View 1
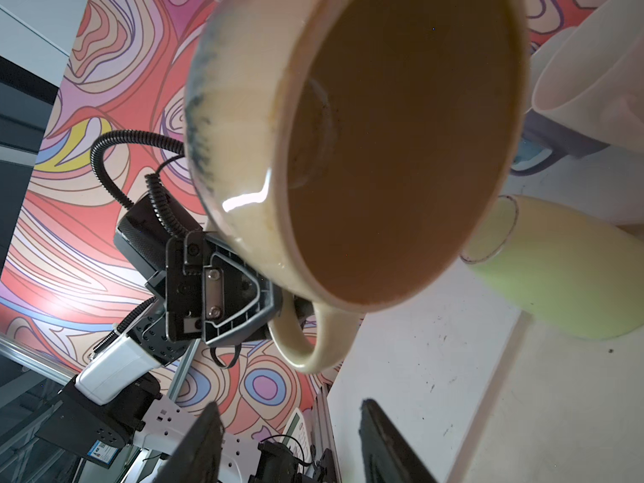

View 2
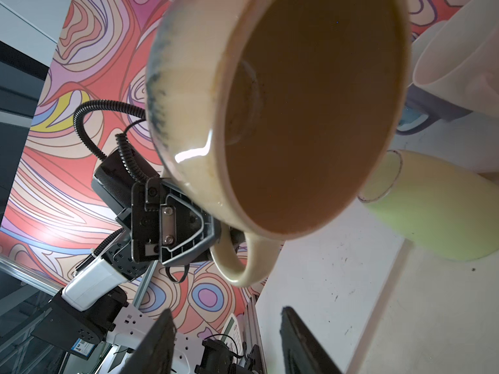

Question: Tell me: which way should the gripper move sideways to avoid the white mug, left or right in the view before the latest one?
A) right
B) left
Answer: B

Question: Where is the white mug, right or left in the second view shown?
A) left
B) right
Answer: B

